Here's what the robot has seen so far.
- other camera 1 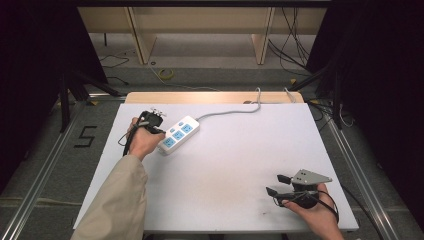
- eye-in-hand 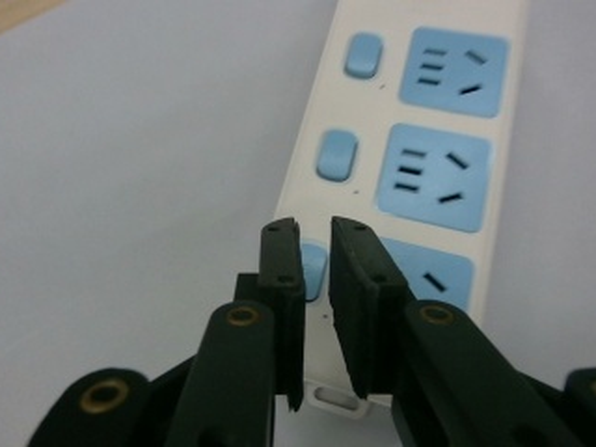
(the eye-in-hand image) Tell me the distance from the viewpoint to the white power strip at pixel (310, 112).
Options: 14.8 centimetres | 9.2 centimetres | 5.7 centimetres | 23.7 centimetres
14.8 centimetres
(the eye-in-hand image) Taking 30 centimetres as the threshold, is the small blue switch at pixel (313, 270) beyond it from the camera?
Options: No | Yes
No
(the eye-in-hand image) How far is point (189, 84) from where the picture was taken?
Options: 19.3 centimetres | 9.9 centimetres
19.3 centimetres
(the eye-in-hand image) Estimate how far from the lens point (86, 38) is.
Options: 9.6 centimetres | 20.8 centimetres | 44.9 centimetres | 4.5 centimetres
20.8 centimetres
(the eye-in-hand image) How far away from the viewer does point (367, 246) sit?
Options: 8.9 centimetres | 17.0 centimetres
8.9 centimetres
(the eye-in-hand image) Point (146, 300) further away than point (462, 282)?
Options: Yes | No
Yes
